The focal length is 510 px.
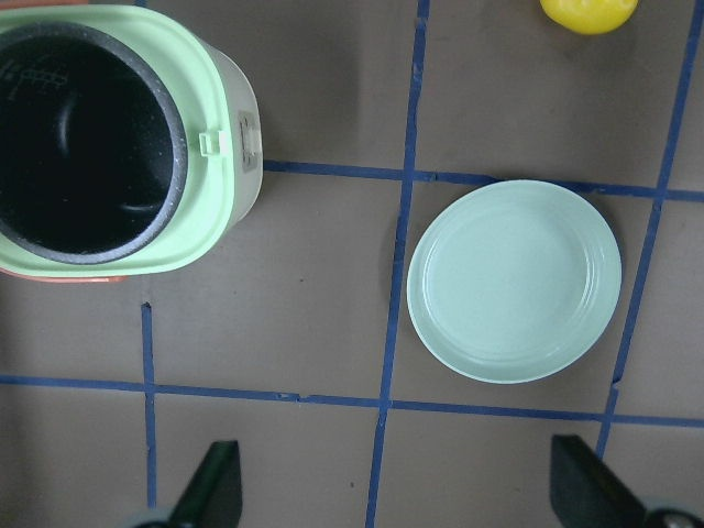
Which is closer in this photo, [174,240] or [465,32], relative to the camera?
[174,240]

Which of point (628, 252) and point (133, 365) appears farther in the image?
point (133, 365)

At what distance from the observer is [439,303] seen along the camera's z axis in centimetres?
49.6

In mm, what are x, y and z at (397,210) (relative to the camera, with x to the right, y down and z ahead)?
(37, -48, 484)

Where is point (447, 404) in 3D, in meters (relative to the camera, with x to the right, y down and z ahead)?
(0.093, 0.152, 0.537)

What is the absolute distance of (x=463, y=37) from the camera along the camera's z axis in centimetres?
44.4

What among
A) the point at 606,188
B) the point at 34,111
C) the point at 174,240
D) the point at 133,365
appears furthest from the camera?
the point at 133,365

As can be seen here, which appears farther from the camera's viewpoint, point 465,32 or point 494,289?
point 494,289

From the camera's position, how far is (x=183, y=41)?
0.289m

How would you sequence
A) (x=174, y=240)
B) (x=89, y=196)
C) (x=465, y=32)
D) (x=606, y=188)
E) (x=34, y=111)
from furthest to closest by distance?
(x=606, y=188) > (x=465, y=32) > (x=89, y=196) > (x=34, y=111) > (x=174, y=240)

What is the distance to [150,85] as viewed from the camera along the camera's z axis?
0.282m

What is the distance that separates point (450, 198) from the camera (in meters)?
0.481

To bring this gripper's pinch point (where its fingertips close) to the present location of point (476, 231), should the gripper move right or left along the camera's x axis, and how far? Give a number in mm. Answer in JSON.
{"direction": "right", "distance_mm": 100}

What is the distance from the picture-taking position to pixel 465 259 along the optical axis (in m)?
0.485

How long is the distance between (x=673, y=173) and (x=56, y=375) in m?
0.646

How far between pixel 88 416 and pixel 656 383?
0.602 meters

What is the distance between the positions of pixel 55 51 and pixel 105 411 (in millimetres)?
378

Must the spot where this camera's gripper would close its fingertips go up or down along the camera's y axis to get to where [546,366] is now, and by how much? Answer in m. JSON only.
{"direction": "down", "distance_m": 0.046}

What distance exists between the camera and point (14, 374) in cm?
53.0

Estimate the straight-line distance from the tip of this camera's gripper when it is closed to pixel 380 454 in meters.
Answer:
0.422

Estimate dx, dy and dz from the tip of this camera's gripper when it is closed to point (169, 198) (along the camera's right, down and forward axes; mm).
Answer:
(-125, -98, 149)

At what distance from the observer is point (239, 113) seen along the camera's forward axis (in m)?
0.343

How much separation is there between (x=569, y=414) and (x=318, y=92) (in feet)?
1.364

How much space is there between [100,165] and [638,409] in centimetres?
57.2

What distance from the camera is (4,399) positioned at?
1.766 ft

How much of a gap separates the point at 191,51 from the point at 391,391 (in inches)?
14.82

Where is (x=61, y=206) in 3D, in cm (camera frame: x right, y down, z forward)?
(-21.9, -4.0, 37.3)
